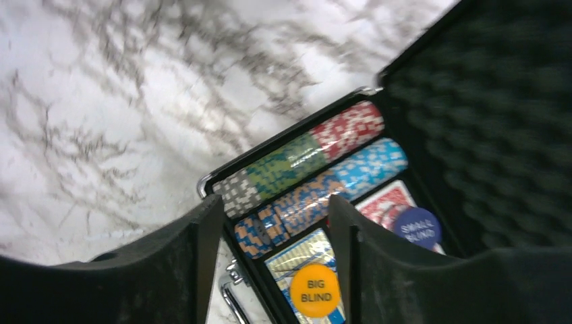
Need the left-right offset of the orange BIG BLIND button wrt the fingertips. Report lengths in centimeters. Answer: 3.1cm right
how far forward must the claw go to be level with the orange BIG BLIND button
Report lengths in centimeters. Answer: 0.6cm
